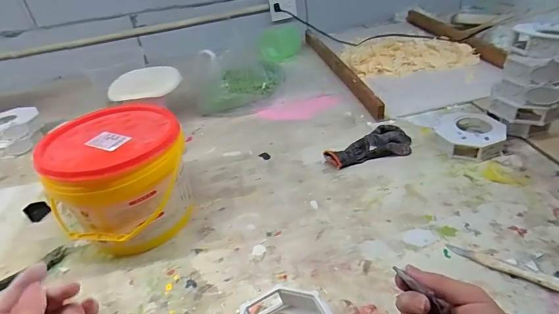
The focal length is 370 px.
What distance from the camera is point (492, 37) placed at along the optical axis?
3.066 feet

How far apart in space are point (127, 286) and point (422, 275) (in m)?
0.397

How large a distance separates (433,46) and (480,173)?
0.485 m

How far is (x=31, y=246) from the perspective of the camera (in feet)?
1.953

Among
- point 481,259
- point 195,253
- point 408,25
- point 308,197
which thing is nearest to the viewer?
point 481,259

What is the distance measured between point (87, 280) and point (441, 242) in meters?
0.509

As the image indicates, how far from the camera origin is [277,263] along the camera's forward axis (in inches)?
20.58

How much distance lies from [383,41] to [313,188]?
24.64 inches

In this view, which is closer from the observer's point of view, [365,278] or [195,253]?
[365,278]

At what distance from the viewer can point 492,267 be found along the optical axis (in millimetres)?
476

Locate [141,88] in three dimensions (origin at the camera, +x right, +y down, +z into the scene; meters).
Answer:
(-0.313, -0.156, 0.834)

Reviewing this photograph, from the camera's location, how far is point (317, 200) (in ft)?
2.046

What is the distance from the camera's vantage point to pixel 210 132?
0.849 meters

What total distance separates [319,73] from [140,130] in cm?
60.0

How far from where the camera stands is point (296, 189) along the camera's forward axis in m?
0.656

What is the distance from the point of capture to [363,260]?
51.0 cm

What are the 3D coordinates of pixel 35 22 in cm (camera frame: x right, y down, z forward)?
(-78.6, -43.6, 118.4)

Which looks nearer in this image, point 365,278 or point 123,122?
point 365,278

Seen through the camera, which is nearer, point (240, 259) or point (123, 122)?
point (240, 259)

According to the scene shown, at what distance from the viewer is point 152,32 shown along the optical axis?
1255 millimetres

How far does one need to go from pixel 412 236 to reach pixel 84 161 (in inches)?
18.68

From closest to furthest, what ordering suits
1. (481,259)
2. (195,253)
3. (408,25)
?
(481,259) → (195,253) → (408,25)

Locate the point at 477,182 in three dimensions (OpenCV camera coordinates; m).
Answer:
(0.331, 0.042, 0.612)
